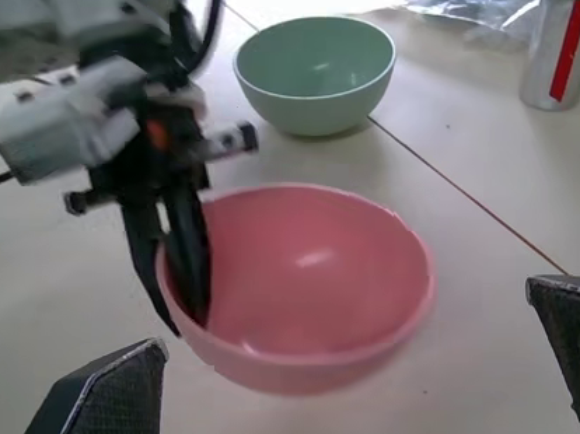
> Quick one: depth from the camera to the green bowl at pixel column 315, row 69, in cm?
49.9
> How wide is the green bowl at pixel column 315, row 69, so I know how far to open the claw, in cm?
12.8
